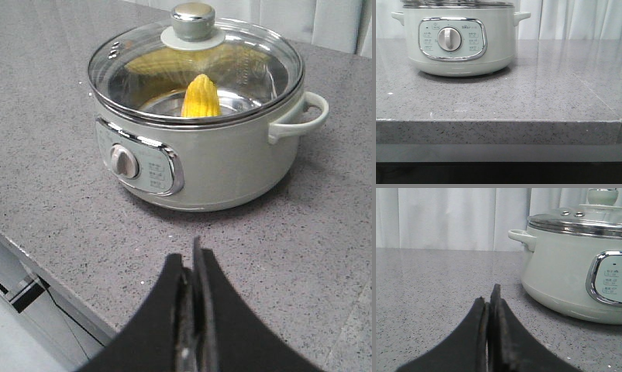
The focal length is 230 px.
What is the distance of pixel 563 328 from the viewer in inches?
12.98

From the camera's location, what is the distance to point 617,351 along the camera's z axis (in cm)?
28.7

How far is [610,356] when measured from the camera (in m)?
0.28

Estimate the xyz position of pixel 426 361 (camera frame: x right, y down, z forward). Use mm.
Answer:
(-20, 22, 63)

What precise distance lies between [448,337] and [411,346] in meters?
0.22

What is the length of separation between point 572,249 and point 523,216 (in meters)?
0.48

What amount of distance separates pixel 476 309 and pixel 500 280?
0.40 meters

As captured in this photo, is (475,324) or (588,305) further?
(588,305)

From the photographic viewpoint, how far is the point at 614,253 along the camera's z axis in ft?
0.93

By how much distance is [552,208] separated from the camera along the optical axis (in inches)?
29.96

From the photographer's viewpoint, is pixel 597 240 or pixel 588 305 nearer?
pixel 597 240

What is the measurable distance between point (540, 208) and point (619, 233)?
1.634ft

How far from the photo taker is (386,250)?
72.0cm

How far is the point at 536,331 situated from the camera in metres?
0.32

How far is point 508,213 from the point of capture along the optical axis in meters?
0.75

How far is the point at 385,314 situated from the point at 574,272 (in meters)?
0.28

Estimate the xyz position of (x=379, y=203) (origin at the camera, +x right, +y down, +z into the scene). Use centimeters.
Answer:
(-37.6, -24.0, 69.0)

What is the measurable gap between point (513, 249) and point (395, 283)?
441 millimetres

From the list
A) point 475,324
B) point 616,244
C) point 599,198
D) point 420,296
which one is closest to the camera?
point 475,324

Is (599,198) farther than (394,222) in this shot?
No

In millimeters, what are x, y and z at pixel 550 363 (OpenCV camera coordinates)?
(14, 23, 65)

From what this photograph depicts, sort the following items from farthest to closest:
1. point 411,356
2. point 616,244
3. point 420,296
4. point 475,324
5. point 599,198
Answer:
1. point 420,296
2. point 599,198
3. point 616,244
4. point 411,356
5. point 475,324

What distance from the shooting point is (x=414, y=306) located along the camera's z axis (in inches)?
14.56
